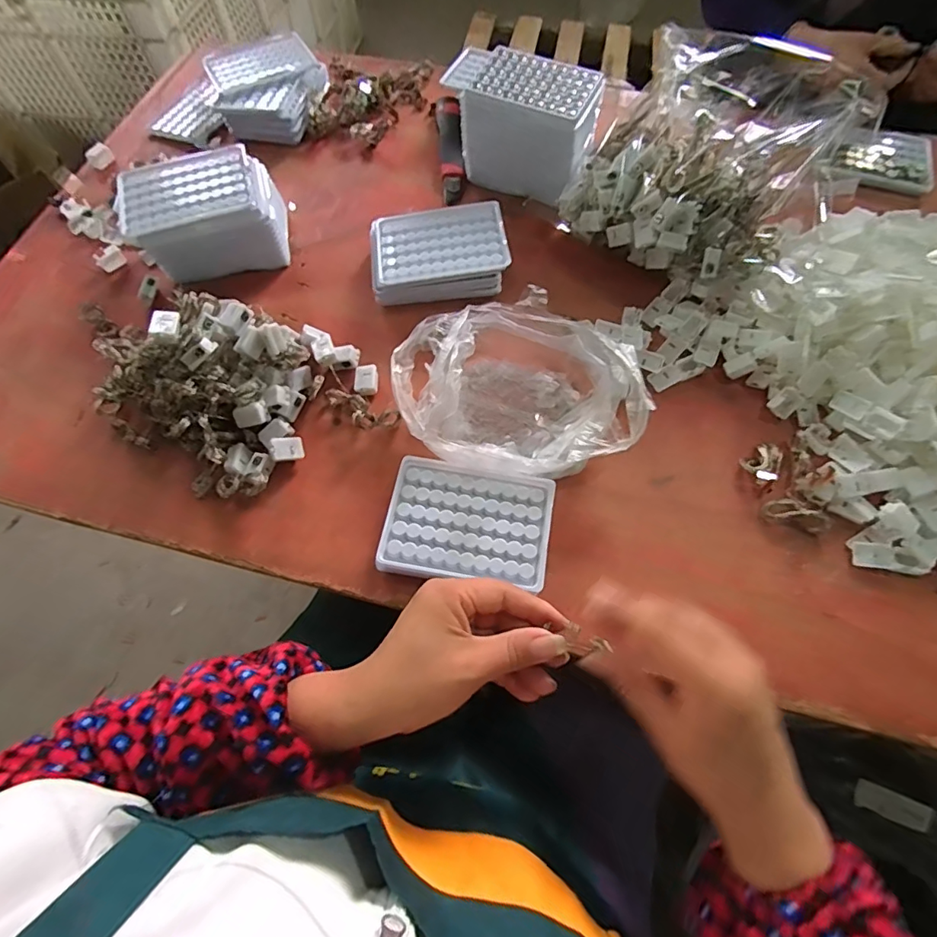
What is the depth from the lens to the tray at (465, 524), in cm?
41.6
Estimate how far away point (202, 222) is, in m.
0.497
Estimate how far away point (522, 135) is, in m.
0.514
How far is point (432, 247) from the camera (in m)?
0.506
